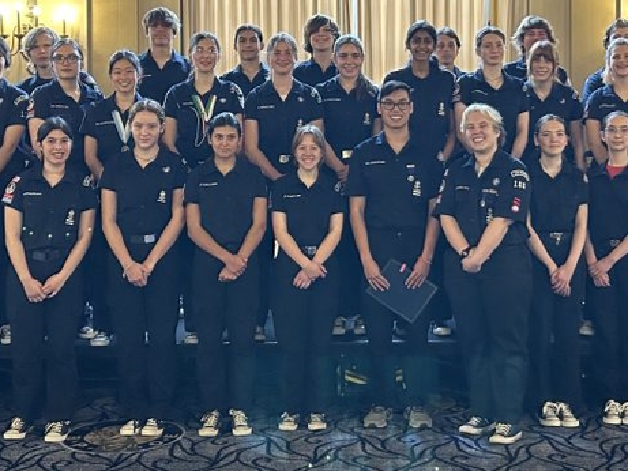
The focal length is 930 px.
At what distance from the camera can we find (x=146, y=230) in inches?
167

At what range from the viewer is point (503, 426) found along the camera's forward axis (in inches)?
160

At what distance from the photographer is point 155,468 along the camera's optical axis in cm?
379

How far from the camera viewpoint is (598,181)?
431 cm

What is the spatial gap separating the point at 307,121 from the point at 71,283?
1370 millimetres

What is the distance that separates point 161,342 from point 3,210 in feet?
3.53

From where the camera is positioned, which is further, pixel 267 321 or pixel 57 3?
pixel 57 3

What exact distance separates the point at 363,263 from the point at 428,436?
0.83 meters

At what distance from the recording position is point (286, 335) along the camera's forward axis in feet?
14.1

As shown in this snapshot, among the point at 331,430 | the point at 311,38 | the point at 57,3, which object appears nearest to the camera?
the point at 331,430

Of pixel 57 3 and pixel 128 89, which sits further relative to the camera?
pixel 57 3

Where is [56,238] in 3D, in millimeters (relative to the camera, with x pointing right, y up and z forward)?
(-1137, -13, 4186)

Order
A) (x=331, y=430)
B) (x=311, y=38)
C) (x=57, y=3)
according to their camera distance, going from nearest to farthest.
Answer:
1. (x=331, y=430)
2. (x=311, y=38)
3. (x=57, y=3)

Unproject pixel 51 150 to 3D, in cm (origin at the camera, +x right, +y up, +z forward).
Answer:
(-115, 38, 415)

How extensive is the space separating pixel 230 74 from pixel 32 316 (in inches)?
66.3

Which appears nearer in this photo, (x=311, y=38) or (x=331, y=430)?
(x=331, y=430)

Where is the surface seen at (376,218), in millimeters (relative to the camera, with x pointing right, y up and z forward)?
(289, 79, 4272)

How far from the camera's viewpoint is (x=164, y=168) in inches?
169

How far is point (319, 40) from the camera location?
4.99 meters

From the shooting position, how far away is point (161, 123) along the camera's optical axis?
168 inches

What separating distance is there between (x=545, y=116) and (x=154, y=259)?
1938 mm

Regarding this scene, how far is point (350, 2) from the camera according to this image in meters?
8.03

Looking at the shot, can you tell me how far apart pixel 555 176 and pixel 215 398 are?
73.0 inches
